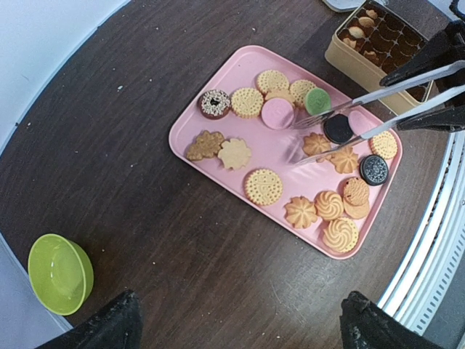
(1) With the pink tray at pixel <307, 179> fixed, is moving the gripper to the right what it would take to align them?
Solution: Yes
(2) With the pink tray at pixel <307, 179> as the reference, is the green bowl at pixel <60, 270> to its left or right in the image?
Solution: left
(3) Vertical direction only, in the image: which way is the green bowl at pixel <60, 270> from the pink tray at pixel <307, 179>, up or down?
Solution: down
